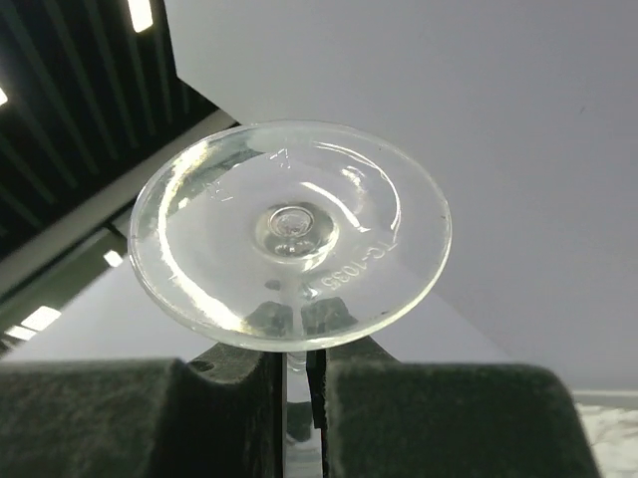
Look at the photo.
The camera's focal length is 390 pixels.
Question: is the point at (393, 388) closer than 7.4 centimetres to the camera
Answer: yes

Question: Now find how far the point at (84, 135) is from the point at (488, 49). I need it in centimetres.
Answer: 224.2 centimetres

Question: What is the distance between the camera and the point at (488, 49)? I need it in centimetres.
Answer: 47.4 centimetres

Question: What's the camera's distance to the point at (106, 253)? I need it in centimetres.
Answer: 248.6 centimetres

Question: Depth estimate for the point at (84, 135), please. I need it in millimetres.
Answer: 2113 millimetres

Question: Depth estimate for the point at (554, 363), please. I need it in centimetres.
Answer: 84.3 centimetres

